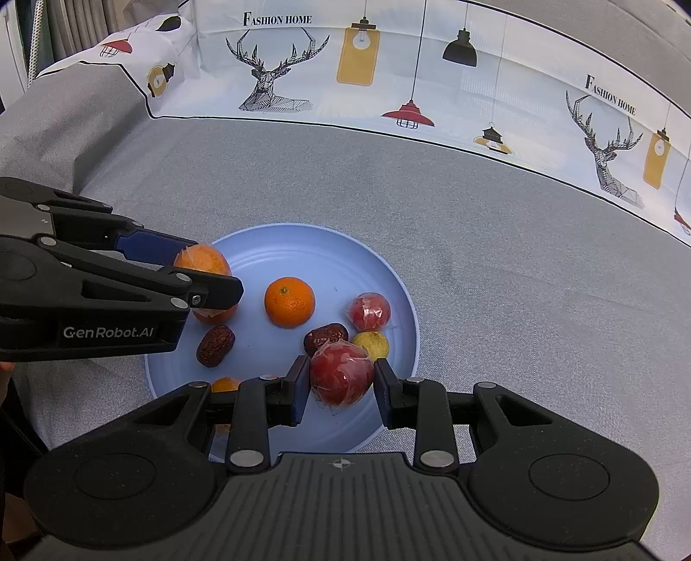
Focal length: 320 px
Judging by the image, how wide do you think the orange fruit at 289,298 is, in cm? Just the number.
3.7
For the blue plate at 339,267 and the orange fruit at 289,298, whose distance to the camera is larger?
blue plate
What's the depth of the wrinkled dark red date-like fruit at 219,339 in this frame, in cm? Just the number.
21.9
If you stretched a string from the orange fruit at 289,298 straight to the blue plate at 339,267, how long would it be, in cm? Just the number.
6.3
